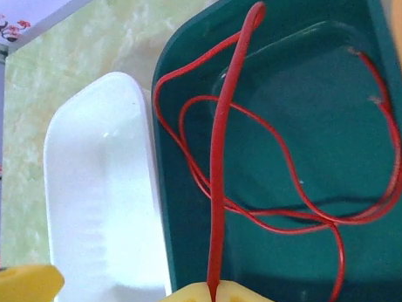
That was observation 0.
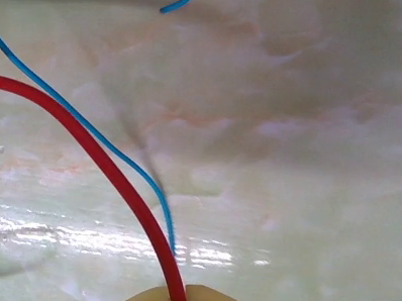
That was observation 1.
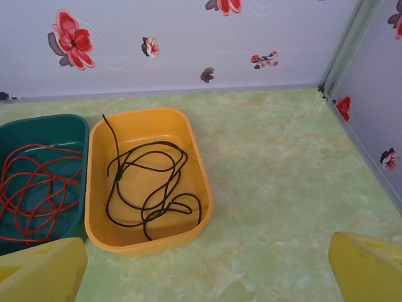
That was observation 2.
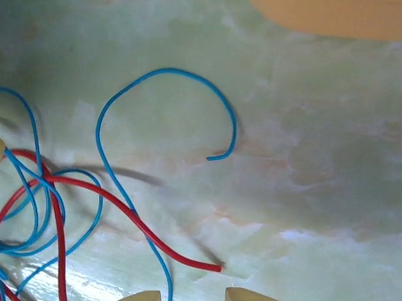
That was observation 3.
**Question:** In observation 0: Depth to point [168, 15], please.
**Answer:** about 361 mm

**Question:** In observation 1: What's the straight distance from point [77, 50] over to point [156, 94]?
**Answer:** about 31 mm

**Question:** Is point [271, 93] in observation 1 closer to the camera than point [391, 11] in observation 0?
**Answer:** yes

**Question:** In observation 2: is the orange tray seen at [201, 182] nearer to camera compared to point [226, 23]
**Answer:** yes

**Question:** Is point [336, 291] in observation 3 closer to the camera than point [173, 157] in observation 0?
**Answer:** yes

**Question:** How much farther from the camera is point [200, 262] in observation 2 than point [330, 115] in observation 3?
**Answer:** 169 mm

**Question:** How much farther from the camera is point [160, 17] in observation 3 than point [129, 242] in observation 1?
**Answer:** 27 mm

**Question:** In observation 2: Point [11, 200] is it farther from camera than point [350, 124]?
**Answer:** no

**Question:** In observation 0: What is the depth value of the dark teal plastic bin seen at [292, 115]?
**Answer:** about 258 mm

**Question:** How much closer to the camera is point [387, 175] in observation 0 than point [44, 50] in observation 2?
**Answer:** 292 mm

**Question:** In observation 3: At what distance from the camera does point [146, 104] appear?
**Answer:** about 176 mm

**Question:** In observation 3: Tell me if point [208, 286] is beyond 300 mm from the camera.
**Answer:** no

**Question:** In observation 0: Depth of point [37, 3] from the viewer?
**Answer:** about 530 mm

